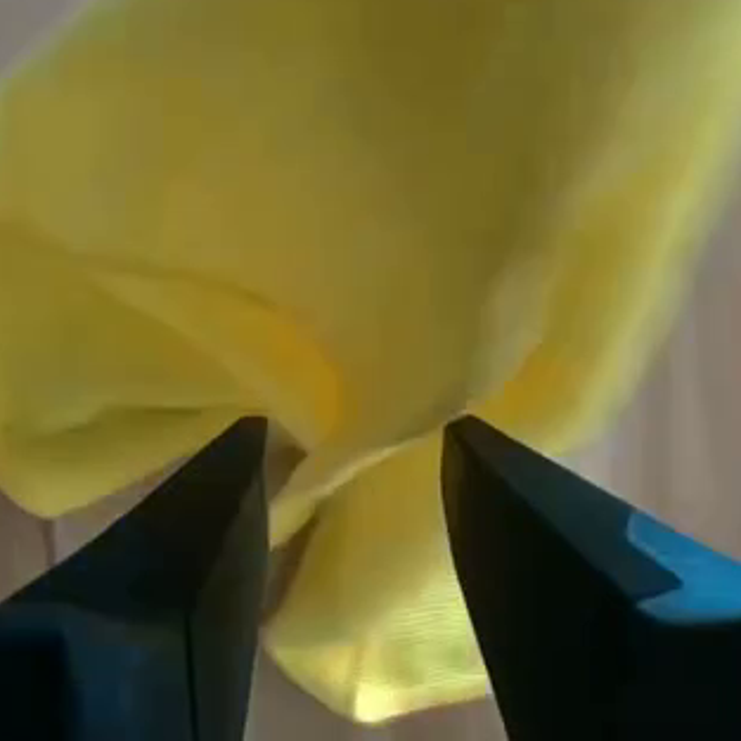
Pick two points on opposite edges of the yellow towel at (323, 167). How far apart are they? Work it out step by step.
True size ≈ 22.3 cm
Edges: (57, 36), (660, 334)
Size in the image = √((660 − 57)² + (334 − 36)²) = 673 px
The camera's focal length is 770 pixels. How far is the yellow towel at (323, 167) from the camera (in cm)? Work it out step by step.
Distance = focal length × true size ÷ size in the image = 770 × 22.3 ÷ 673 = 25.5 cm
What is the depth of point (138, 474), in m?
0.24
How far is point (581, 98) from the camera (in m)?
0.24
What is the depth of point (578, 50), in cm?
24.3
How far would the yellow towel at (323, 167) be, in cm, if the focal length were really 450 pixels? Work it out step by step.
Distance = focal length × true size ÷ size in the image = 450 × 22.3 ÷ 673 = 14.9 cm
